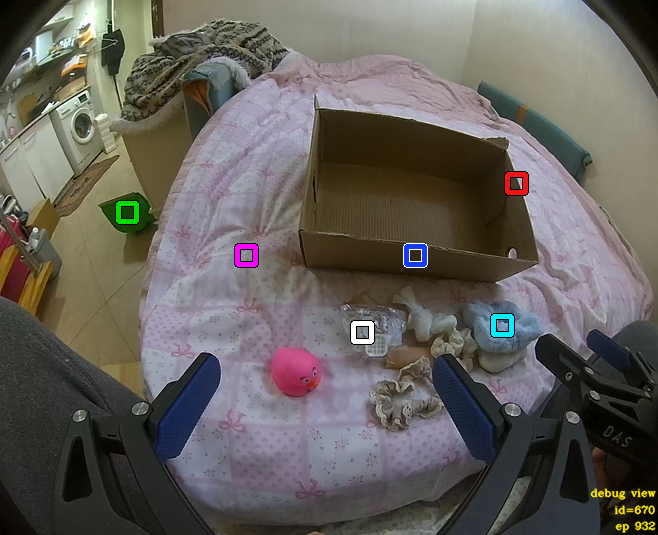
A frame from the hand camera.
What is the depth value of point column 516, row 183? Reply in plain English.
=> 0.254 m or so.
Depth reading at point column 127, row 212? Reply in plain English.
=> It's 0.823 m away.
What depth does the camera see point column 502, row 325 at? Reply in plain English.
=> 0.215 m or so.
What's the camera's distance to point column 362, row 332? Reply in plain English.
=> Close to 0.242 m.
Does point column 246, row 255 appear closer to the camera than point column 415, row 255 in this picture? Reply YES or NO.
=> NO.
